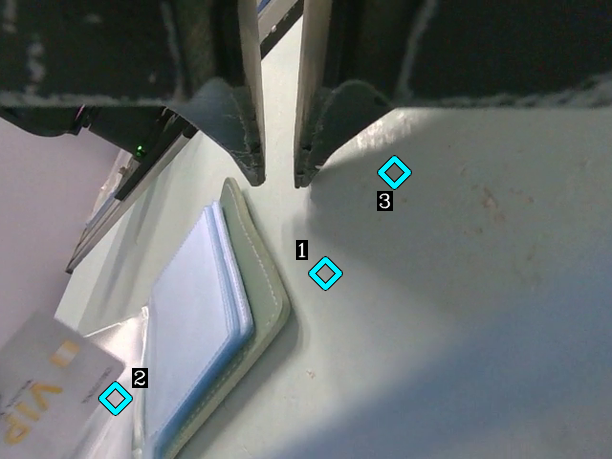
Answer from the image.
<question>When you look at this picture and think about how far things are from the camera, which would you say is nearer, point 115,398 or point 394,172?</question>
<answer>Point 394,172</answer>
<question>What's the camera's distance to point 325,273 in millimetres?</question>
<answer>About 122 mm</answer>
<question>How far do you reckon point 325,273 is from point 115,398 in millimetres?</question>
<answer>About 123 mm</answer>
